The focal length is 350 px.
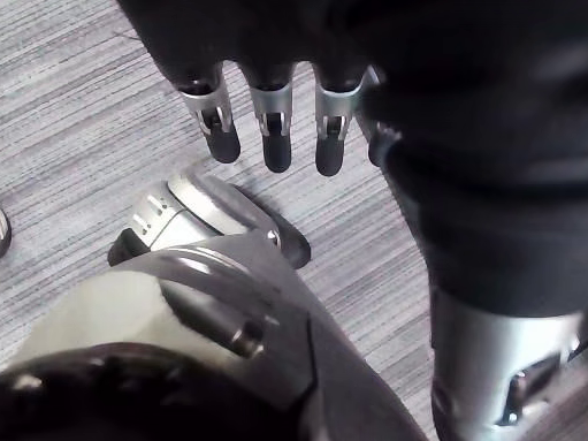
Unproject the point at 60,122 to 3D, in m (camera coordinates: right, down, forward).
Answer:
(-0.320, -0.132, 0.518)

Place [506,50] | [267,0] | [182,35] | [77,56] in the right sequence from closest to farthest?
[506,50] < [267,0] < [182,35] < [77,56]

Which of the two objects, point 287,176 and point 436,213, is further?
point 287,176

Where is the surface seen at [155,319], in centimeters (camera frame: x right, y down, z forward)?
(-5.0, 3.6, 12.8)

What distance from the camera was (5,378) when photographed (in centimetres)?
9.8

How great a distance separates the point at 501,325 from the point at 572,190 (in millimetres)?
38

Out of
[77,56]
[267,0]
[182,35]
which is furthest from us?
[77,56]

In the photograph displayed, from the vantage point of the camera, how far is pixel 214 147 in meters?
0.171

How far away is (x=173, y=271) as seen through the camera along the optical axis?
16.4 cm

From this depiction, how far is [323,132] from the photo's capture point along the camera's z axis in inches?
6.75

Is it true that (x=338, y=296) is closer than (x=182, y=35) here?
No

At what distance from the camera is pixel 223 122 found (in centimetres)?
15.5

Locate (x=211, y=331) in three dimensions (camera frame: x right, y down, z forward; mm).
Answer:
(-29, 39, 122)

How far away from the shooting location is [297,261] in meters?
0.557

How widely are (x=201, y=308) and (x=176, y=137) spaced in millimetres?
455

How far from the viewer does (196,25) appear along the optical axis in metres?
0.087

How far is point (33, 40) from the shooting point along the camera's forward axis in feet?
1.678

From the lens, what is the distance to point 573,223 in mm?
60

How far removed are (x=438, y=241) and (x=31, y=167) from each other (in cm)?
59.3

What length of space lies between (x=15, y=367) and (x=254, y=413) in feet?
0.231

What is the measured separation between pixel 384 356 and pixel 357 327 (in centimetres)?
7.5

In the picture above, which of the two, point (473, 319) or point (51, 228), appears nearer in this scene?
point (473, 319)

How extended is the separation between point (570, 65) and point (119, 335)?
0.452 ft
